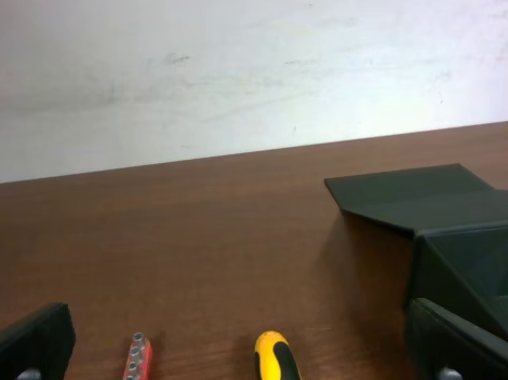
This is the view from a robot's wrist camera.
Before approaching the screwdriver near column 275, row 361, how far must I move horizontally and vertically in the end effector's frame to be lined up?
Right by 2.4 centimeters, down by 13.6 centimeters.
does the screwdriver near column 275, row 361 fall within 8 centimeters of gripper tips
Nope.
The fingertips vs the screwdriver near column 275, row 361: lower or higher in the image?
Higher.
